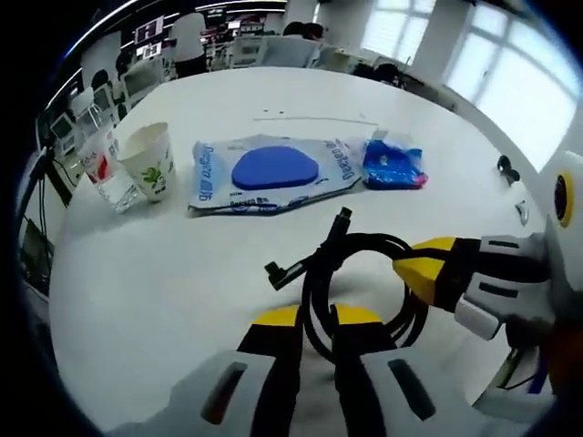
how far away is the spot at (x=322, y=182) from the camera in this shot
Approximately 23.7 cm
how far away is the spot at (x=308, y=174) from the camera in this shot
Approximately 23.8 cm
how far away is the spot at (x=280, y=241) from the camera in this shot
Approximately 19.3 cm
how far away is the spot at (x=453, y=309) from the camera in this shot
Approximately 8.4 cm
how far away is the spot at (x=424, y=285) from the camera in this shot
Approximately 10.3 cm
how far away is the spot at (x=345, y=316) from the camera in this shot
Approximately 8.8 cm
